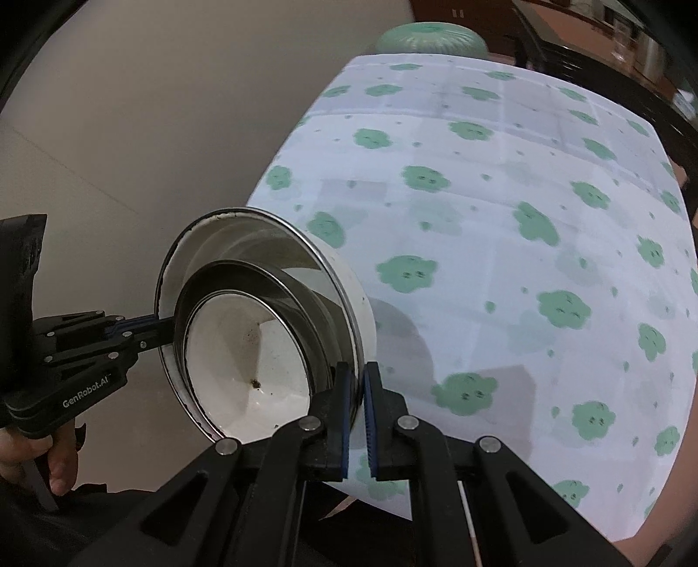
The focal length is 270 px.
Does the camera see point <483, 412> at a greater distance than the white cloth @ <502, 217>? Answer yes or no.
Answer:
no
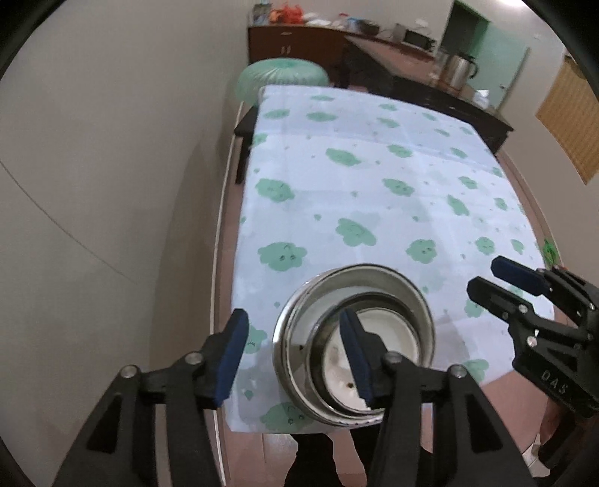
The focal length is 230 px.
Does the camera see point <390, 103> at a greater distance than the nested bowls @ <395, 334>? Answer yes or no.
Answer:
yes
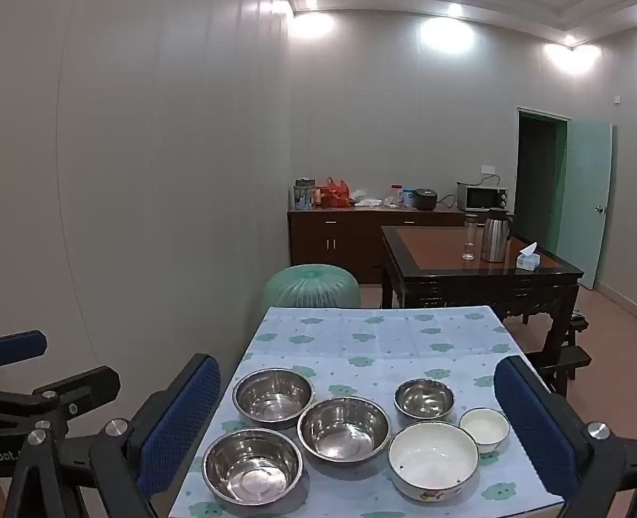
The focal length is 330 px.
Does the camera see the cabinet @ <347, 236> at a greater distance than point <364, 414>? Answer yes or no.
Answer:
yes
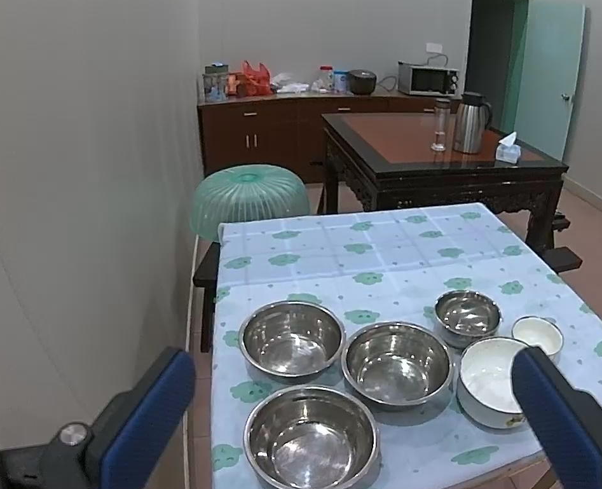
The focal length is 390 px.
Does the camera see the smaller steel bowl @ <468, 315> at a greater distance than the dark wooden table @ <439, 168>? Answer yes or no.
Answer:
no
